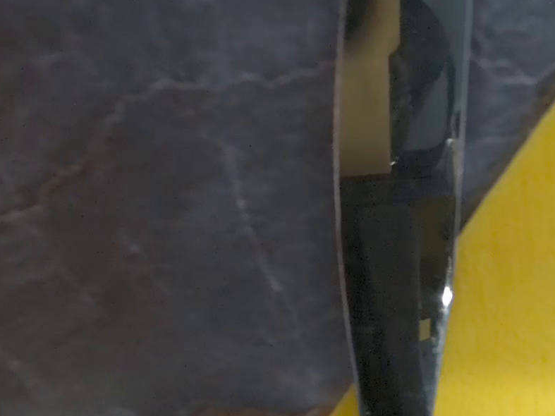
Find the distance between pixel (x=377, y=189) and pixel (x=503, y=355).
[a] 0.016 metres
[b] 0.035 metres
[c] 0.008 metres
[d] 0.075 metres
b
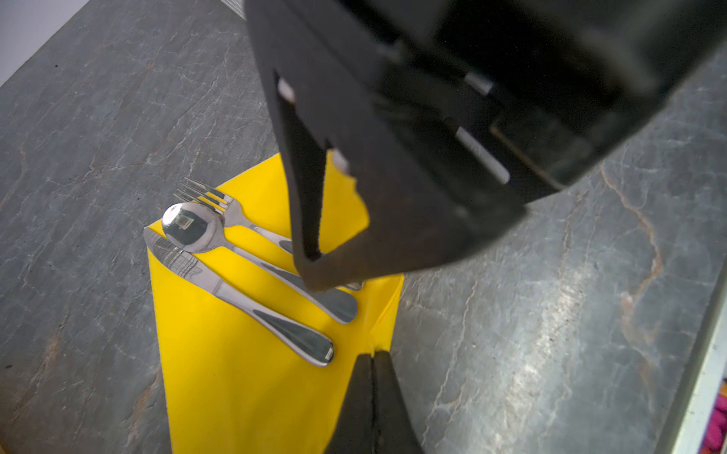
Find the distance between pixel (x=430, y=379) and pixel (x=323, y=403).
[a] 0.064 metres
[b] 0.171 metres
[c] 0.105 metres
a
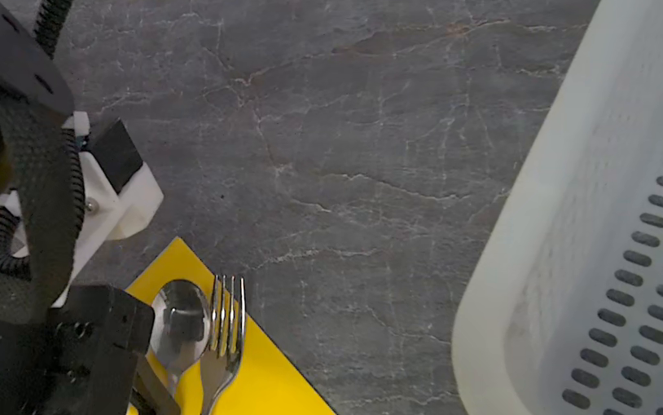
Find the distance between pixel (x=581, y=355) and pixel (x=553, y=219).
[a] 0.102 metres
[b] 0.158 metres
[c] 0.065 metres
a
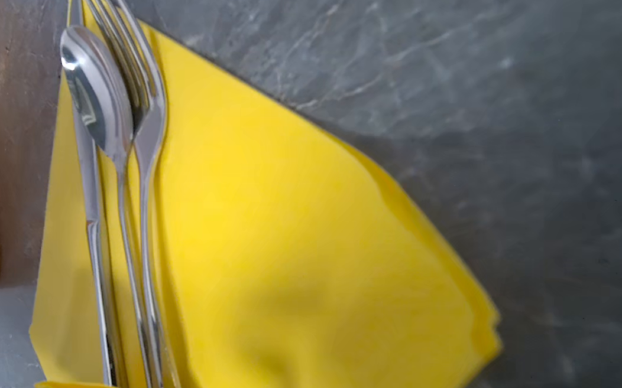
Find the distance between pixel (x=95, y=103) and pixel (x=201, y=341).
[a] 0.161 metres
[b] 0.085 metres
b
